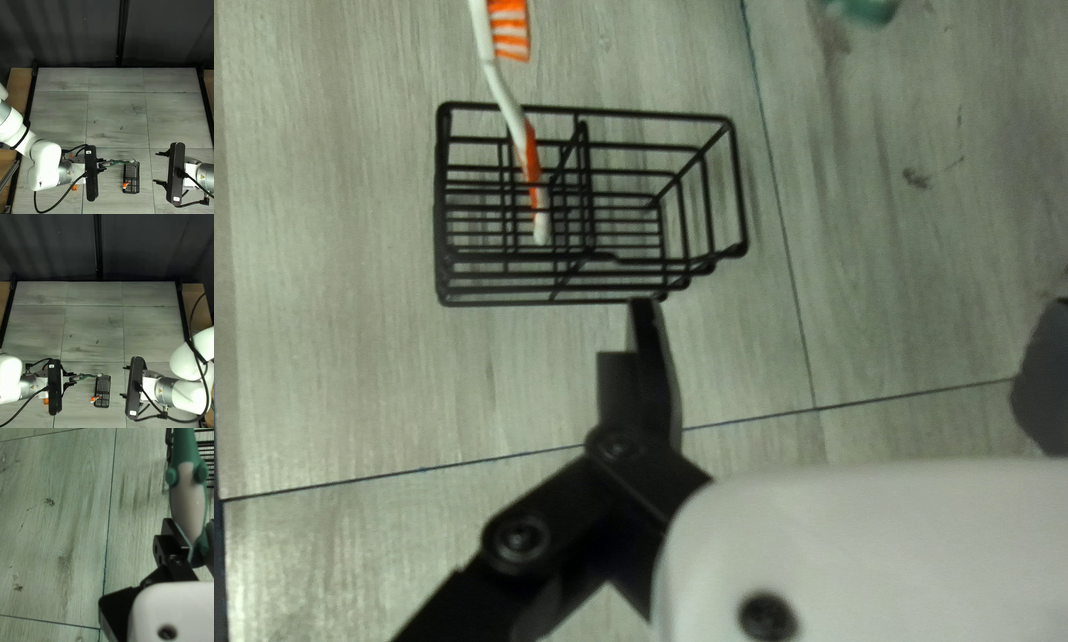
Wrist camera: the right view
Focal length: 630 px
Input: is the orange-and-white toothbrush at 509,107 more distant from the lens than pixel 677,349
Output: no
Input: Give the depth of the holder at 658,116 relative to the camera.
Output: about 36.8 centimetres
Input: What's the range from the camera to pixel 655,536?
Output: about 9.4 centimetres
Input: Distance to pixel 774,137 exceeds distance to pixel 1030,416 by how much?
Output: about 24.2 centimetres
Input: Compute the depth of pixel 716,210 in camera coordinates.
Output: about 37.8 centimetres
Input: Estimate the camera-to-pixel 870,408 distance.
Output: about 38.9 centimetres
